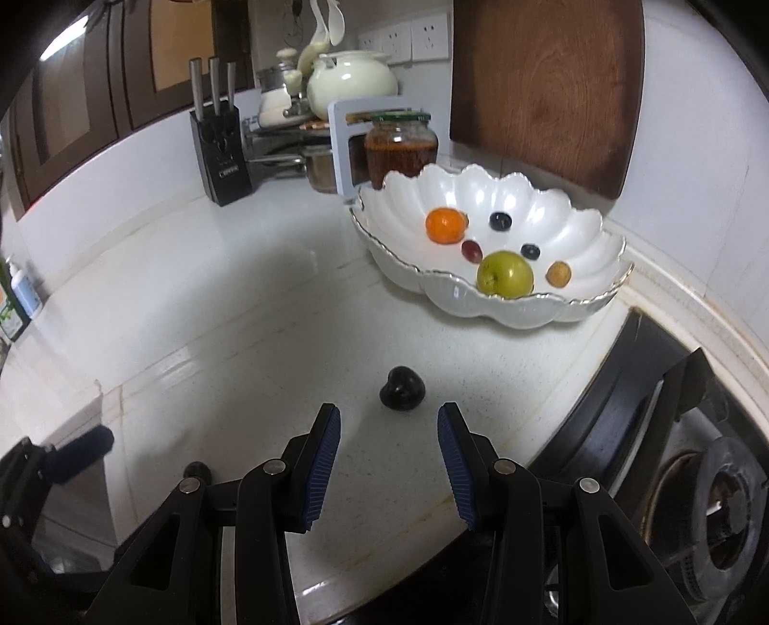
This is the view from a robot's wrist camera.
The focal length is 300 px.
If this photo were placed immediately to the left of another photo, would the green fruit seen at (x=505, y=274) be closer to the join than to this photo's outer edge?
yes
Taking min over x of the image's centre point and the dark berry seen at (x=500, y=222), which would be picked, the object or the centre?
the centre
If someone denied that the dark berry is farther from the camera than the green fruit seen at (x=505, y=274), would they be wrong or right?
wrong
Which of the jar or the glossy dark heart-shaped fruit seen at (x=404, y=389) would throw a shadow covering more area if both stood equally far from a single light?
the jar
